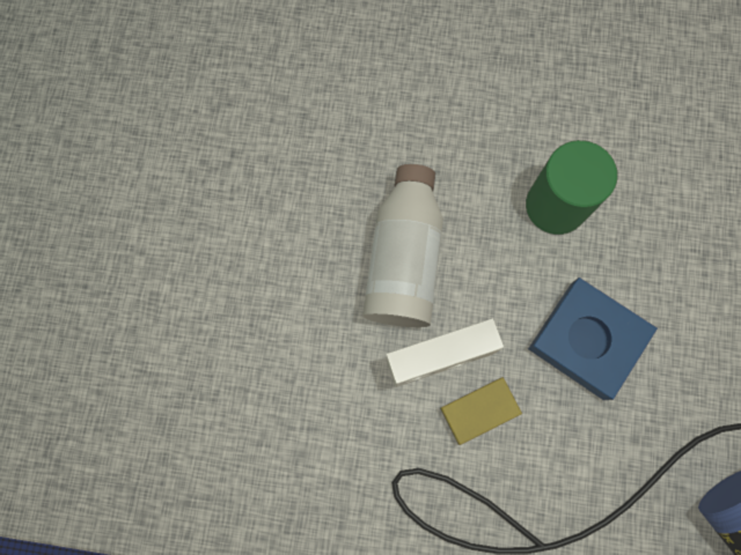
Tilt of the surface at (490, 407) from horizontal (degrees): 0
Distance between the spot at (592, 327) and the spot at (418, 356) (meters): 0.137
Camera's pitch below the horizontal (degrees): 77
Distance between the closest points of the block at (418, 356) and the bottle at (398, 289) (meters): 0.012
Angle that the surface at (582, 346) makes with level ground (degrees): 0
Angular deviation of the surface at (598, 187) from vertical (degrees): 90
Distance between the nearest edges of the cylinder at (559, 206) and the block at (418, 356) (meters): 0.090
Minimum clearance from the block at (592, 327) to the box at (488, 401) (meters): 0.030
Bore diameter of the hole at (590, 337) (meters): 0.031
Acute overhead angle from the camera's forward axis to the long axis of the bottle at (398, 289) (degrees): 12
